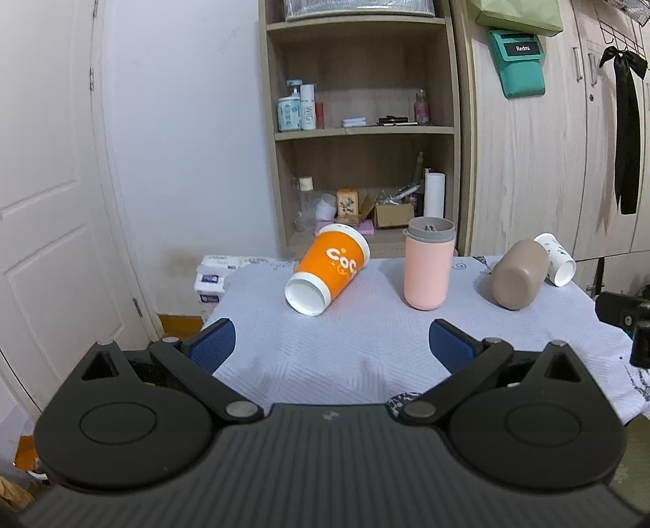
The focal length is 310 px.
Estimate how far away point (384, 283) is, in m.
0.465
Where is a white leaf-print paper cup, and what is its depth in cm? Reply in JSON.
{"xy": [557, 260], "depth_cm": 39.2}
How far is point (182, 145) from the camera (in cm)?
107.6
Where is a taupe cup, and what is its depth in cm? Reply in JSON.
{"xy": [518, 274], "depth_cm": 33.9}
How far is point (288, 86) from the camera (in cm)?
79.3
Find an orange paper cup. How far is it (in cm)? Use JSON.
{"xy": [329, 268], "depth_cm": 39.6}
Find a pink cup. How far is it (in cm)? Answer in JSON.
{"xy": [429, 264], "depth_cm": 35.8}
